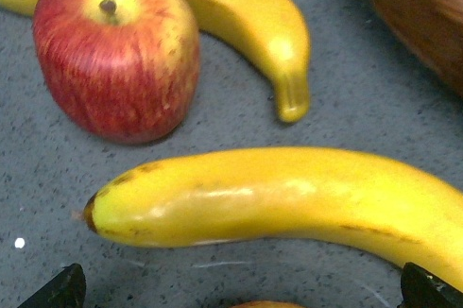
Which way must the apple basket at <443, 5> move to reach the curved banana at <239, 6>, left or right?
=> left
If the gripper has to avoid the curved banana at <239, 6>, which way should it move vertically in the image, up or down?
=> down
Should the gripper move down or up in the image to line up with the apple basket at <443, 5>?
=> up
